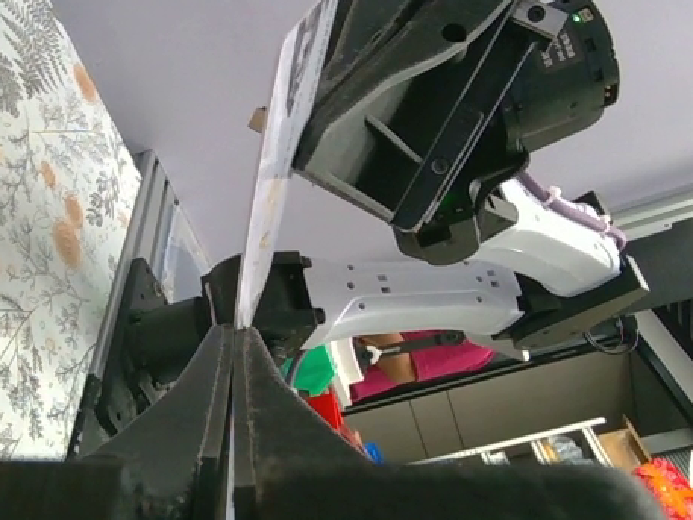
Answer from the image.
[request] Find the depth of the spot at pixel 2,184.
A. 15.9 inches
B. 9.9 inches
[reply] A
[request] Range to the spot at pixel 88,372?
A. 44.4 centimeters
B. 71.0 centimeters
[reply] A
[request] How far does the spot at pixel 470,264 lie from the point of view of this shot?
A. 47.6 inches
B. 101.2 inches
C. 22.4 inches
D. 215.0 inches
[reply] C
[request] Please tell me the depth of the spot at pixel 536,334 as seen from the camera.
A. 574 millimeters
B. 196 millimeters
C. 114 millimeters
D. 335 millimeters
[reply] A
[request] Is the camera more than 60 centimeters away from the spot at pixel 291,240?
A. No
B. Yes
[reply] B
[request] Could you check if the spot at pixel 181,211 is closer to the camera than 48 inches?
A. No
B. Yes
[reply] B
